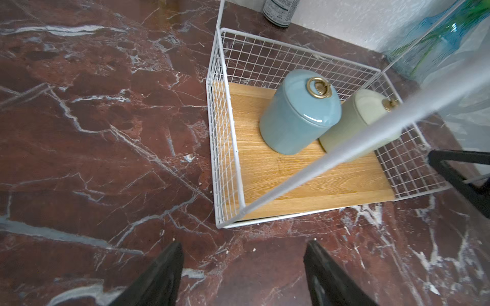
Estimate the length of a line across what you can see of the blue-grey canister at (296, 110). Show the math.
True span ≈ 6.8 cm
Edge pixels: (278, 88), (317, 137)
Apparent span = √((317 - 278)² + (137 - 88)²) = 63 px
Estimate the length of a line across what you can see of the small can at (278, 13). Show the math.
True span ≈ 6.9 cm
Edge pixels: (263, 13), (293, 13)
Apparent span = 293 - 263 = 30 px
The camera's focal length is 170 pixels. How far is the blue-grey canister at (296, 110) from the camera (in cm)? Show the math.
Distance = focal length · true span / apparent span = 170 · 6.8 / 63 = 18.3 cm
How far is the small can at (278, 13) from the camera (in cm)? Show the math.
Distance = focal length · true span / apparent span = 170 · 6.9 / 30 = 39.1 cm
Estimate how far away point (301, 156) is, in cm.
25.5
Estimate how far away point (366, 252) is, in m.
0.237
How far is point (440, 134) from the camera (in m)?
0.474
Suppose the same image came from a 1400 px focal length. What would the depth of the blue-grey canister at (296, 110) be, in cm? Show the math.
Distance = focal length · true span / apparent span = 1400 · 6.8 / 63 = 151.1 cm
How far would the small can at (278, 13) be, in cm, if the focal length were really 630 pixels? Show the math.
Distance = focal length · true span / apparent span = 630 · 6.9 / 30 = 144.9 cm
